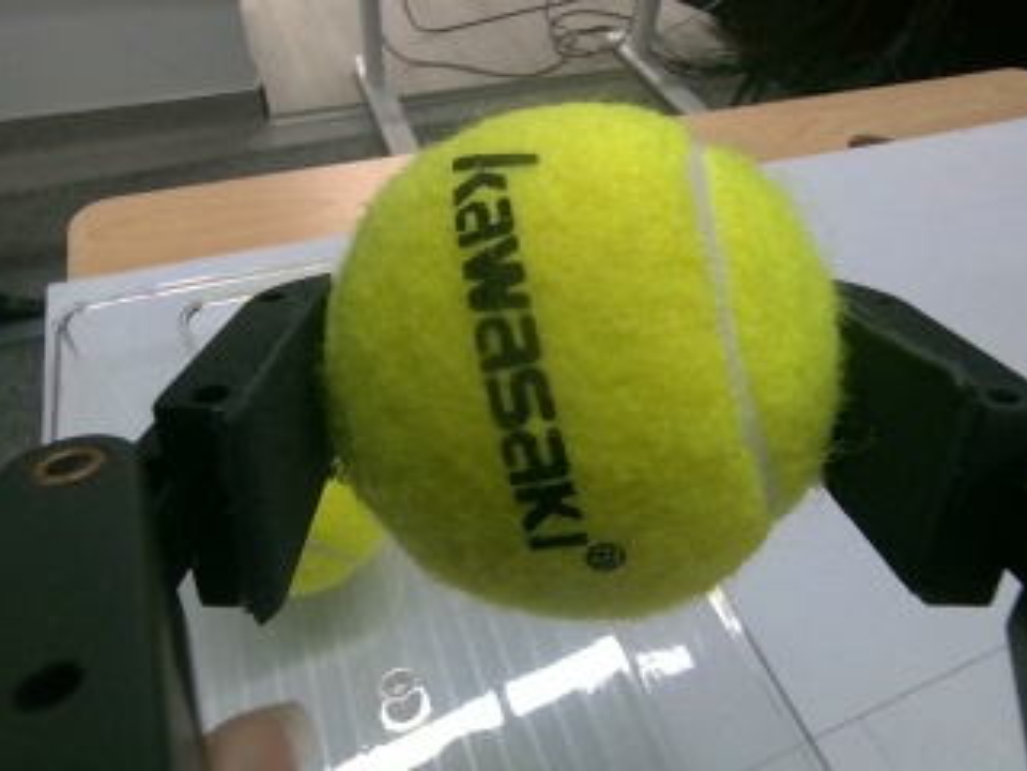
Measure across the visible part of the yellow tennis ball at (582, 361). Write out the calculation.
True size ≈ 6.3 cm
Edges: (582, 107), (582, 615)
Size in pixels = 615 − 107 = 508 px
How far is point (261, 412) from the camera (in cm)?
7.9
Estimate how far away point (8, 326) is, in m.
1.17
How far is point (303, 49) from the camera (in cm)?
194.0
